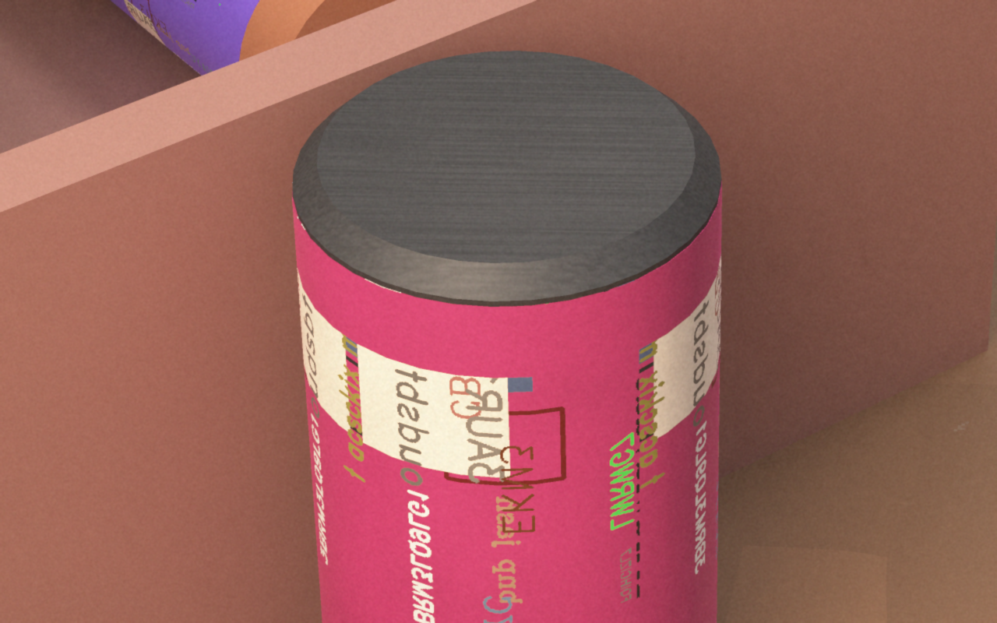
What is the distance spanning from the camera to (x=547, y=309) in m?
0.547

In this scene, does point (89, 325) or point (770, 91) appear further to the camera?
point (770, 91)

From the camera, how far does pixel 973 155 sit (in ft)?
2.282

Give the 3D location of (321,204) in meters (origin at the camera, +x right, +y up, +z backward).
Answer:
(-0.027, 0.016, -0.562)

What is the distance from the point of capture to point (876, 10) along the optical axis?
0.660 meters

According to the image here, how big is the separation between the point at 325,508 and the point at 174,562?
0.133 ft

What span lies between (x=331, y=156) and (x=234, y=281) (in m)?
0.039

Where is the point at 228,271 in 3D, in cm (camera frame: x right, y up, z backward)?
(-4.3, 0.6, -59.8)

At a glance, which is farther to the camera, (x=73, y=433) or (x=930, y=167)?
(x=930, y=167)

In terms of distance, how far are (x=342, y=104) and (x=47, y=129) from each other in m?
0.211

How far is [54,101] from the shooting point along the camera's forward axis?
0.802 meters

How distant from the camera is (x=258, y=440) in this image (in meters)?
0.621

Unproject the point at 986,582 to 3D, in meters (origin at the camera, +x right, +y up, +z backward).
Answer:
(0.088, -0.049, -0.672)

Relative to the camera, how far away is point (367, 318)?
1.827ft

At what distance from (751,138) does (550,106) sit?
0.085 m

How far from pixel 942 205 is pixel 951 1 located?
0.147 ft

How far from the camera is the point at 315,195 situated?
1.850 ft

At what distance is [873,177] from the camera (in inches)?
26.84

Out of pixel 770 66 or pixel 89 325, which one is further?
pixel 770 66

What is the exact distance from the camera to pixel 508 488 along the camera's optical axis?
0.567 m

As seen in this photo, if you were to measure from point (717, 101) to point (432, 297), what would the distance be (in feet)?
0.378
